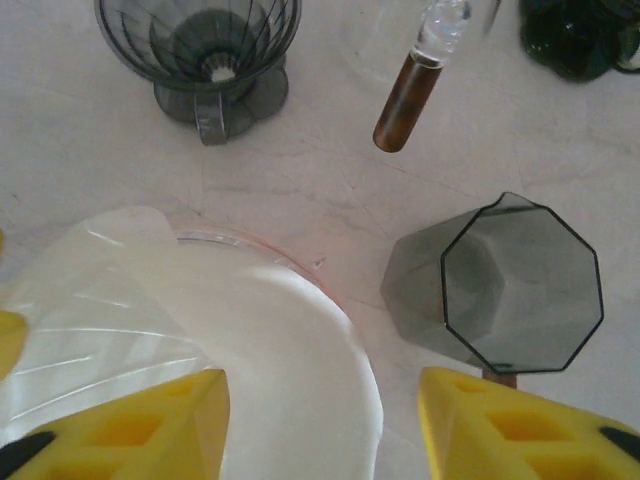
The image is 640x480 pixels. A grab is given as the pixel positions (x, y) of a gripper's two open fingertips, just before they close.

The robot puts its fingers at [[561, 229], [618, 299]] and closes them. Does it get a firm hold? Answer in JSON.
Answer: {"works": false, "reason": "slips"}

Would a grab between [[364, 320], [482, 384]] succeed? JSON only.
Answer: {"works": false, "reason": "slips"}

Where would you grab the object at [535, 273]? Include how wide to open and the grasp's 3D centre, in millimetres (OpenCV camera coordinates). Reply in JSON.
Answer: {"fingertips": [[438, 212], [476, 376]], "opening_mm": 90, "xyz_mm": [77, 28, 211]}

